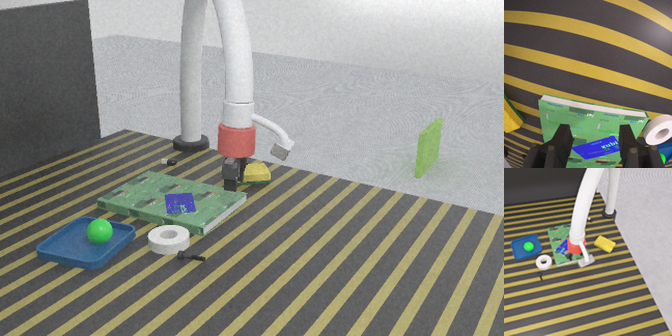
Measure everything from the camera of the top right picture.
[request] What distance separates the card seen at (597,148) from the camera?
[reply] 18.5 centimeters
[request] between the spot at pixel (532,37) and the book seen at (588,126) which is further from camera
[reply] the book seen at (588,126)
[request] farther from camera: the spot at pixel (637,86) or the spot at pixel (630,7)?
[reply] the spot at pixel (637,86)
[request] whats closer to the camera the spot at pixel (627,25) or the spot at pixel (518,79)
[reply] the spot at pixel (627,25)
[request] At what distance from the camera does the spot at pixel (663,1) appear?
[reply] 9.5 centimeters
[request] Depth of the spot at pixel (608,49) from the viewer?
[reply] 13.1 centimeters
